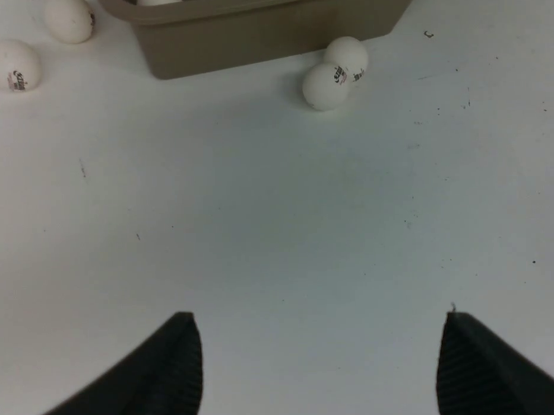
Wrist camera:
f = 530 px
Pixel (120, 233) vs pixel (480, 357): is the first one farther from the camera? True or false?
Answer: True
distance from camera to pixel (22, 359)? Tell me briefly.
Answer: The distance from the camera to pixel (22, 359) is 32.2 cm.
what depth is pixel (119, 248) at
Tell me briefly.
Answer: From where the picture was taken, pixel (119, 248) is about 36.9 cm away.
